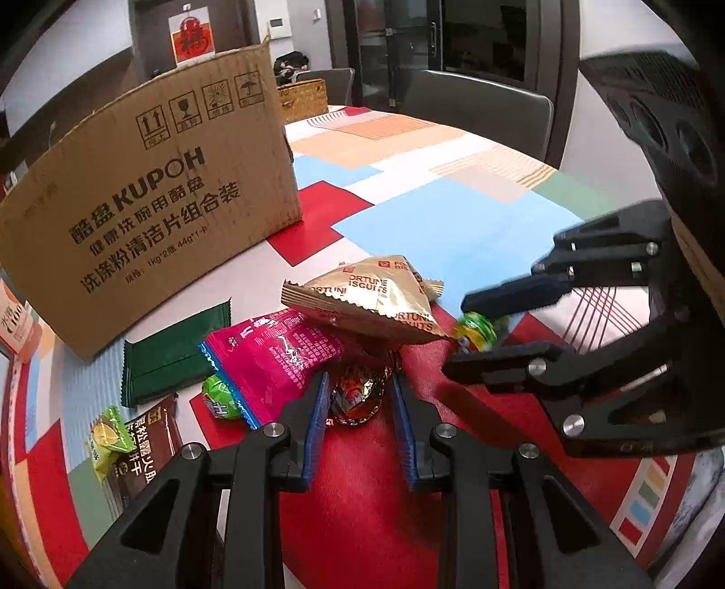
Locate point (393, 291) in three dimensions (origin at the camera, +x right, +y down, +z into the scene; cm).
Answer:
(1.4, -0.7, 11.6)

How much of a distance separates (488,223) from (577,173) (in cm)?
110.9

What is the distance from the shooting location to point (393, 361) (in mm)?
130

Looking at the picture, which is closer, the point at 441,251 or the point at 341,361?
the point at 341,361

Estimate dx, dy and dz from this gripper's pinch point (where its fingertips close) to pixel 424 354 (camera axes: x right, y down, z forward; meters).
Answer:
(0.034, -0.011, 0.013)

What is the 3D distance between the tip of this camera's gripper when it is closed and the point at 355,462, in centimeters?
3.9

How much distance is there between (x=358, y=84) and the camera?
4.928ft

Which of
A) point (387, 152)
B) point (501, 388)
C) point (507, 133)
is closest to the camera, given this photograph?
point (501, 388)

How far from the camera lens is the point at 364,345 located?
122 millimetres

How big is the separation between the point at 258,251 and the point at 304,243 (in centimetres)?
3.8

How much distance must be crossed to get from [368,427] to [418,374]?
0.037 meters

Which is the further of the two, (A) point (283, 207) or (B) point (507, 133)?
(B) point (507, 133)

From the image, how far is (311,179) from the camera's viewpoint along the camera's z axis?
0.286 meters

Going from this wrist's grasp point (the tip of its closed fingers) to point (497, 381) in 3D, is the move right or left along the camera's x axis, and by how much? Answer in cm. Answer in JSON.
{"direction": "right", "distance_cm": 5.3}

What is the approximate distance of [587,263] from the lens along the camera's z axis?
9.2cm

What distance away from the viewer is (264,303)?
0.174 m

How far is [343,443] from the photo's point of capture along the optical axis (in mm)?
117

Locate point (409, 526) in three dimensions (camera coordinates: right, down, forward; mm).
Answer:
(21, 92, 90)

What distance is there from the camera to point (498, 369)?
0.100 m

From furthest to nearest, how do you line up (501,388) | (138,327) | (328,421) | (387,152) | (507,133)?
1. (507,133)
2. (387,152)
3. (138,327)
4. (328,421)
5. (501,388)

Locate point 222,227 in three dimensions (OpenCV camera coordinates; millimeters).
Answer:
(-99, -59, 179)

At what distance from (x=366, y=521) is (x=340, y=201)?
0.805 ft

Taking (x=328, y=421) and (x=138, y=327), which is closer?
(x=328, y=421)

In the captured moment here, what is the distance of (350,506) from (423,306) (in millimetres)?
93

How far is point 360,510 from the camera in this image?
97mm

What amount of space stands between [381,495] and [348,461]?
2.2cm

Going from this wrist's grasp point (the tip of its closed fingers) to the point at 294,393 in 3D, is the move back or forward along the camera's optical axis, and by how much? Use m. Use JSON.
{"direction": "back", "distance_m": 0.026}
